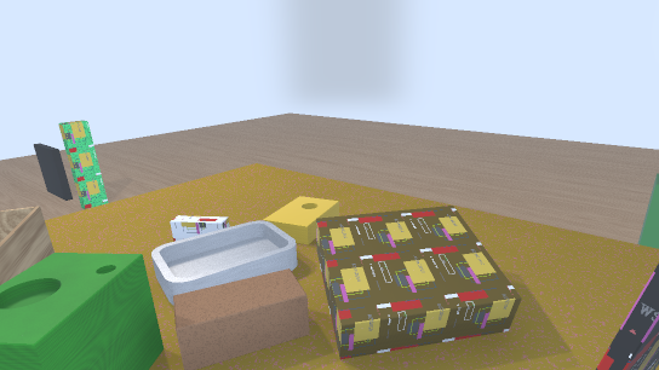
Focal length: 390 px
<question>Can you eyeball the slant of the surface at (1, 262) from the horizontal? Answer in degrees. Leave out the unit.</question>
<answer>90</answer>
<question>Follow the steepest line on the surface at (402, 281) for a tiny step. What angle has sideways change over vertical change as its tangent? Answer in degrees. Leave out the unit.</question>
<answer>76</answer>
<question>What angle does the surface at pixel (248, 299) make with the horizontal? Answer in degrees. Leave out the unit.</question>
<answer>0</answer>
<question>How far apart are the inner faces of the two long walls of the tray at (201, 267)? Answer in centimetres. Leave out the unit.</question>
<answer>7.5</answer>
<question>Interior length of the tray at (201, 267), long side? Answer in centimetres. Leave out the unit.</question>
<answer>11.1</answer>
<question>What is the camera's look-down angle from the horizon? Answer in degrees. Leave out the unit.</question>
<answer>18</answer>
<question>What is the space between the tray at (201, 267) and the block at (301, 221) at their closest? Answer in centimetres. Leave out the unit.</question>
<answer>0.7</answer>
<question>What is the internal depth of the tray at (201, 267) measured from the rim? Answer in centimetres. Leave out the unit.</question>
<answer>1.7</answer>
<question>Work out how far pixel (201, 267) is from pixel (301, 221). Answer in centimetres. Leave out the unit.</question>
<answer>11.9</answer>
